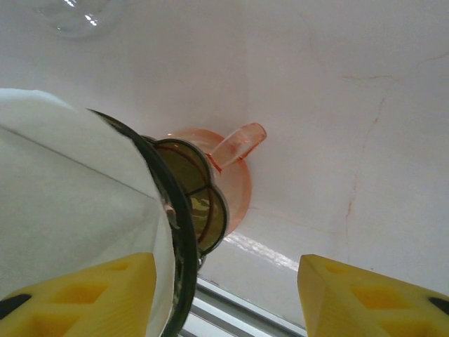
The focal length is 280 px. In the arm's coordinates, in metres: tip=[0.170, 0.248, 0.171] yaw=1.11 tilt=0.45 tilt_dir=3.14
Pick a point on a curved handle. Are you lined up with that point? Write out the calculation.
Curved handle: at (236, 147)
Spot straight below the gripper: (262, 194)
Error right in the picture ≈ -0.013 m
Error up in the picture ≈ 0.042 m
Picture right, in the arm's axes = (cos(yaw), sin(yaw)) = (cos(1.11), sin(1.11)) = (0.445, 0.896)
Picture up, in the arm's axes = (-sin(yaw), cos(yaw)) = (-0.896, 0.445)
Move = error right × picture right + error up × picture up = -0.013 × (0.445, 0.896) + 0.042 × (-0.896, 0.445) = (-0.043, 0.007) m
Target = tip + move = (0.170, 0.248) + (-0.043, 0.007) = (0.127, 0.255) m
Distance to move = √((-0.043)² + 0.007²) = 0.044 m
Lined up (within 0.02 m)? 0.044 ≥ 0.02, so no
